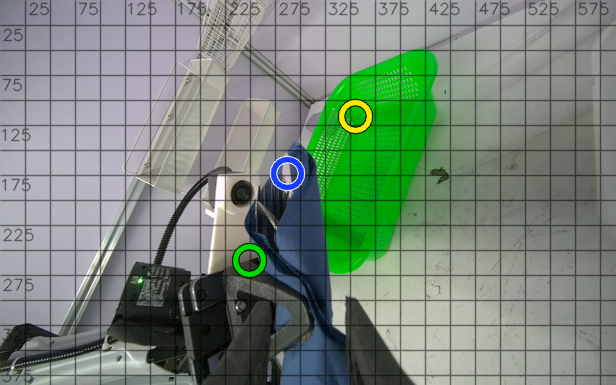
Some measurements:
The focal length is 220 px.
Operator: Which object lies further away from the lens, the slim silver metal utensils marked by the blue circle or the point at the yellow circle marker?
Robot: The point at the yellow circle marker.
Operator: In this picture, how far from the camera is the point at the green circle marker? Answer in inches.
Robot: 7.0in.
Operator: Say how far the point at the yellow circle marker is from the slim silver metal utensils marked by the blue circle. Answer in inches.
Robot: 18.3in.
